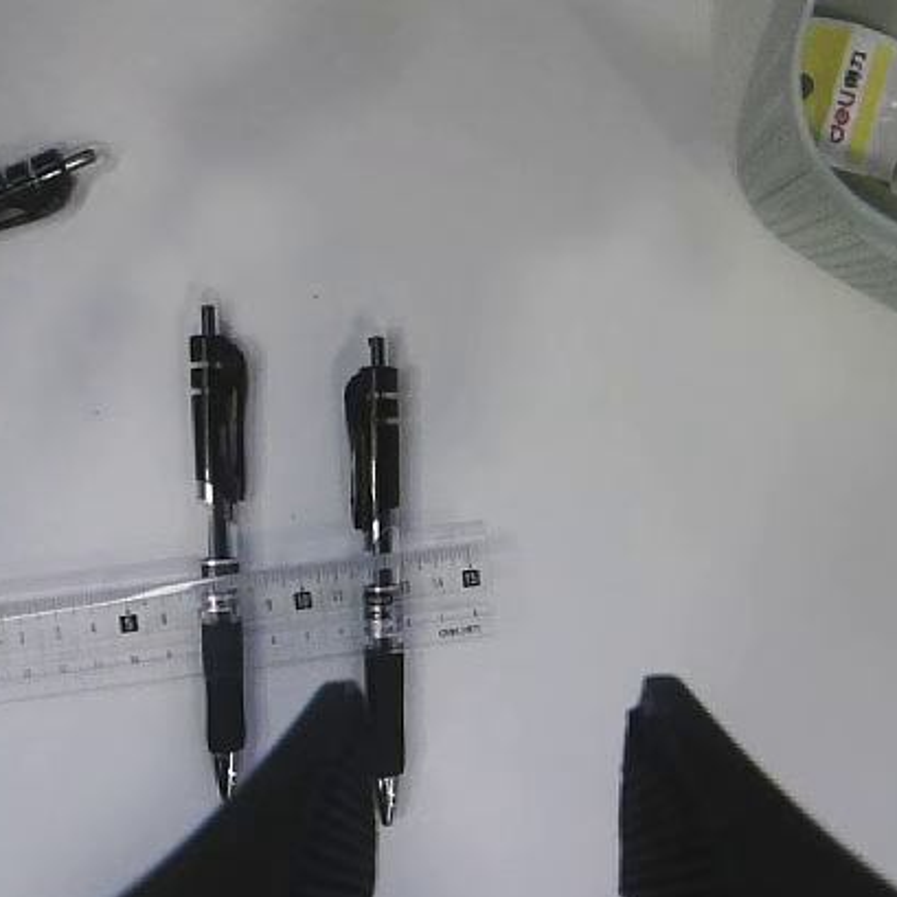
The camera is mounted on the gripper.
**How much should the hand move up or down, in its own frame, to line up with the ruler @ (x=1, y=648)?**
Down by 0.101 metres

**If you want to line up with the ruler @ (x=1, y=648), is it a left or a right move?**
Left

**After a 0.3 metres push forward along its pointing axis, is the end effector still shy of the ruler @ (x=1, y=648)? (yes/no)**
No

